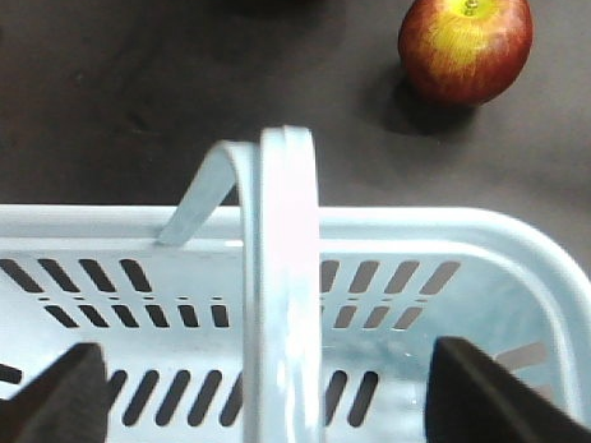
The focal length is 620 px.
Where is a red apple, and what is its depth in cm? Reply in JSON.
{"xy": [467, 28], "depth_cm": 34.7}
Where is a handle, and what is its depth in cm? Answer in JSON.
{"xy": [275, 174], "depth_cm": 11.8}
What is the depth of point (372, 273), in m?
0.272
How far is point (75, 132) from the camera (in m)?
0.429
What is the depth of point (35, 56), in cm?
45.1
